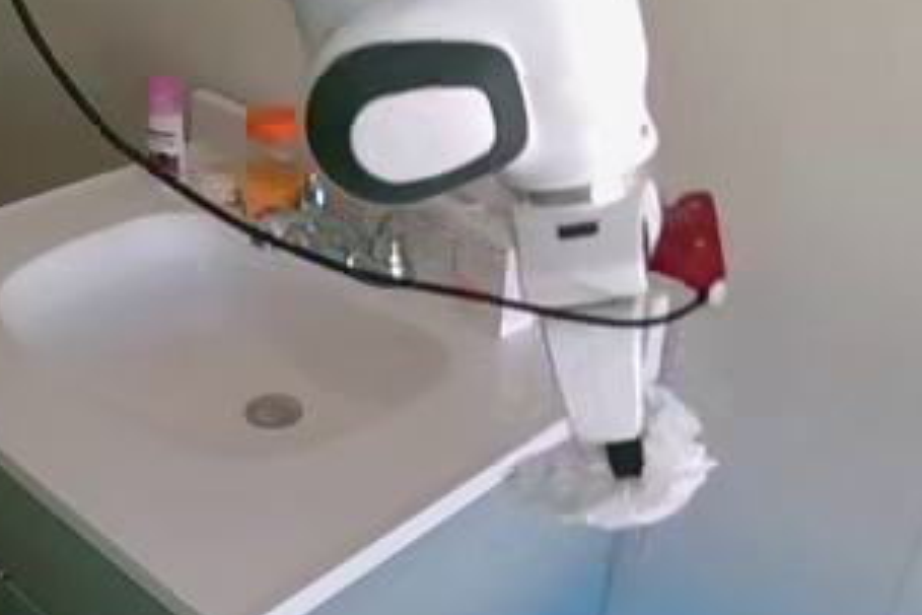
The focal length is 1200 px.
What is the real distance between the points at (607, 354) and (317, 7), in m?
0.26
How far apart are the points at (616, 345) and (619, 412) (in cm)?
3.8
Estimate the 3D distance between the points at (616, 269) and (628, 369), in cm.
5.2
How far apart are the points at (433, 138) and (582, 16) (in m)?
0.09
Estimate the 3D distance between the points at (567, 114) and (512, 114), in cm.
3.0
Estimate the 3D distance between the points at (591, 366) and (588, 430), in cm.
3.8
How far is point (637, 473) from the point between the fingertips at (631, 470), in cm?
1.0
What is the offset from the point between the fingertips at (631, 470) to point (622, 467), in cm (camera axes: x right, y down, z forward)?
-0.8, -0.2, -1.1
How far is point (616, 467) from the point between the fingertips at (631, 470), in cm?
1.6
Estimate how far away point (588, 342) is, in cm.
60.5
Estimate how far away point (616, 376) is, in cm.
60.9
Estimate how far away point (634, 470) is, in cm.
75.2
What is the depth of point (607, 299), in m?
0.60
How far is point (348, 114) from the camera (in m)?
0.58
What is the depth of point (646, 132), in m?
0.62
